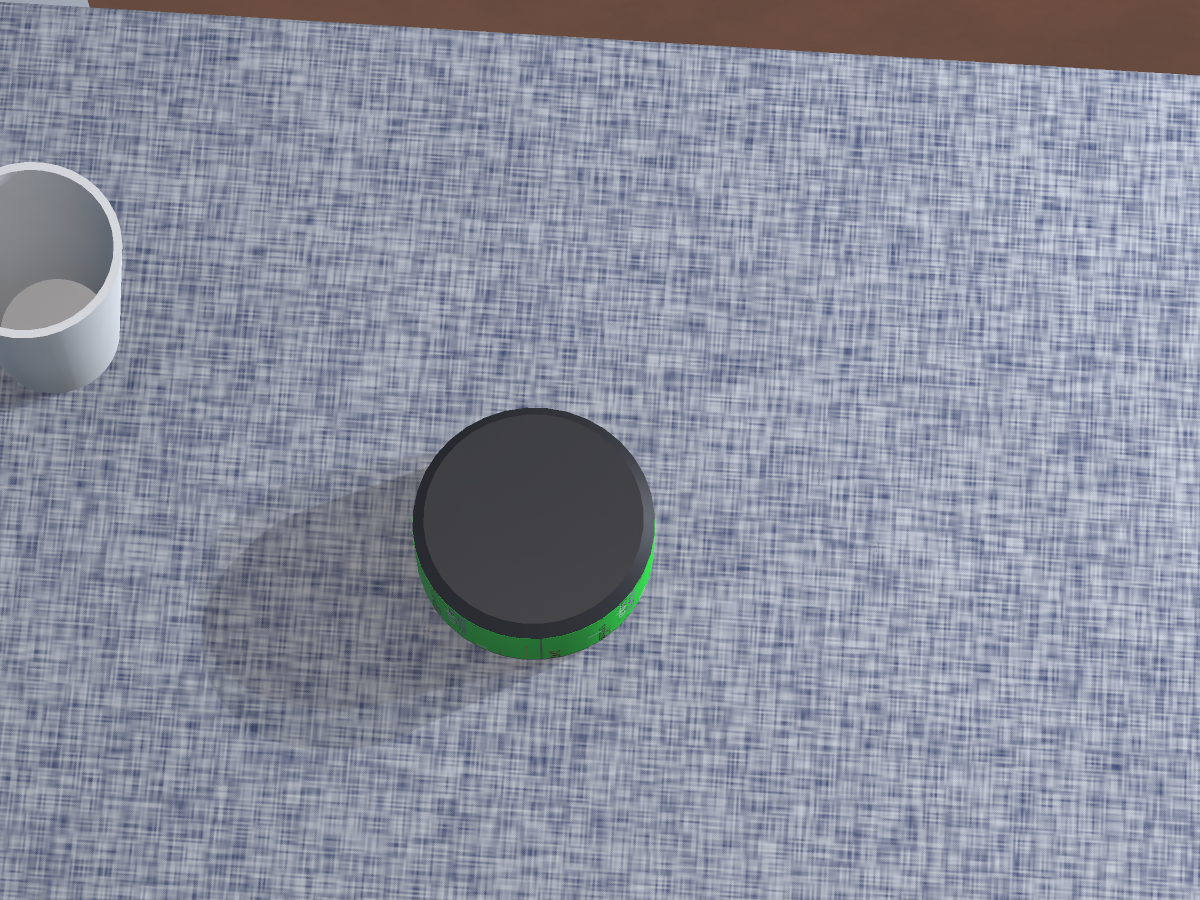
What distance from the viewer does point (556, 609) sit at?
1435mm

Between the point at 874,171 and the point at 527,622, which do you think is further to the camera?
the point at 874,171

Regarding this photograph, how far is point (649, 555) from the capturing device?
4.743 feet

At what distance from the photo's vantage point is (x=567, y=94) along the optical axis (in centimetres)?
153.7

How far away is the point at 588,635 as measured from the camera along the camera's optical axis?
4.753ft

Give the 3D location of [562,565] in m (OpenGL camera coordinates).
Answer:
(-0.013, -0.040, -1.440)

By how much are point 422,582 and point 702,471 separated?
11.0 cm

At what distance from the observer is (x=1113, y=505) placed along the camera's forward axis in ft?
4.87

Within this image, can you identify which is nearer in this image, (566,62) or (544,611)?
(544,611)

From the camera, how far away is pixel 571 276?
4.965 feet

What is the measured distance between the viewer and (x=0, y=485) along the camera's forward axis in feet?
4.88

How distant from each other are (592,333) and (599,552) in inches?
3.97

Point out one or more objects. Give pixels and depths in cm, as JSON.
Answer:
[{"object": "can", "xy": [534, 533], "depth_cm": 144.4}]

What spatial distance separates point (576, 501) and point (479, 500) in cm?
3.4

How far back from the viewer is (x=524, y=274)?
4.965 feet

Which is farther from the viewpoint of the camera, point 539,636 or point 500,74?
point 500,74

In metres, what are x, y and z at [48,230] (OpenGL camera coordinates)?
(-0.196, 0.078, -1.475)

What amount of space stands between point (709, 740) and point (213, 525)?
0.19 m
